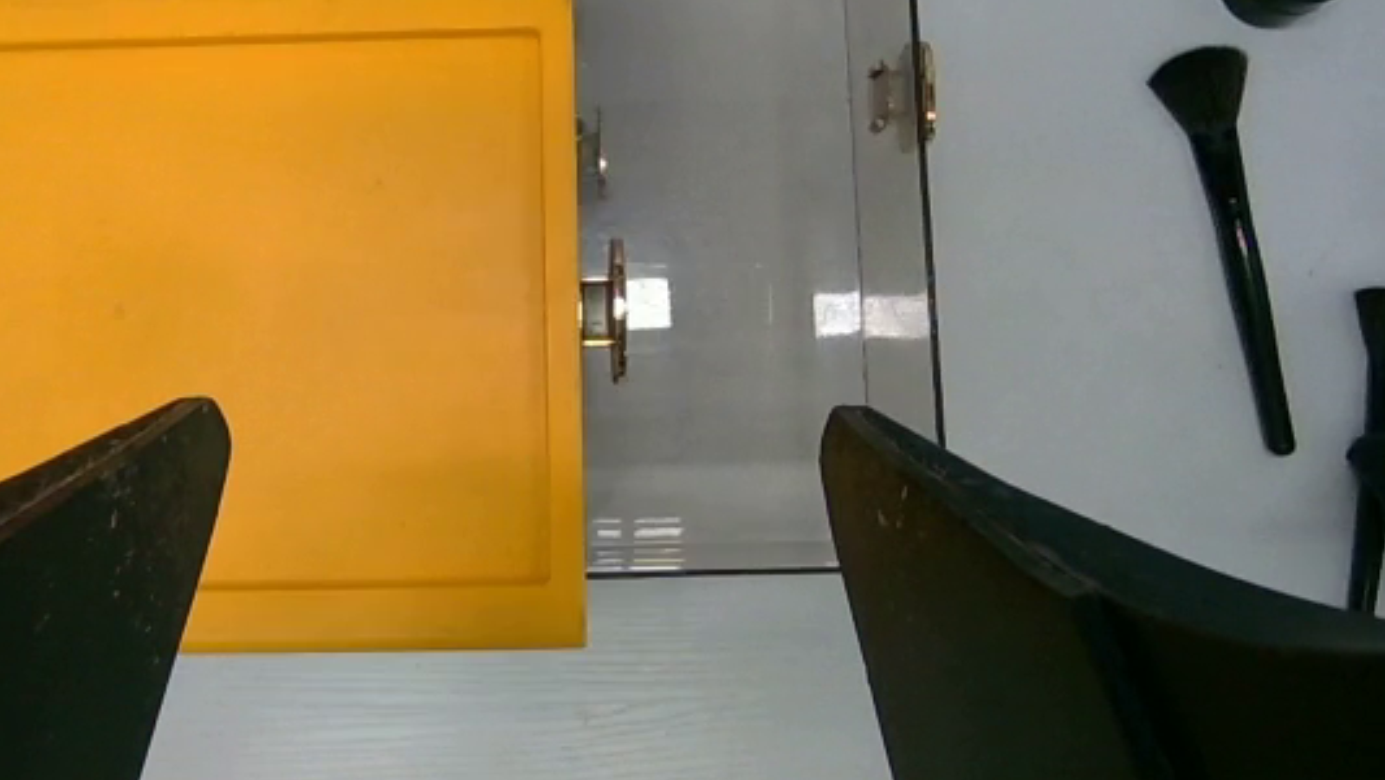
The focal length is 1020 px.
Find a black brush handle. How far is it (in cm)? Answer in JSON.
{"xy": [1222, 146], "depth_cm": 46.9}
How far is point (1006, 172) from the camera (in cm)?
48.0
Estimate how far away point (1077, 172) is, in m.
0.479
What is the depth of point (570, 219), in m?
0.246
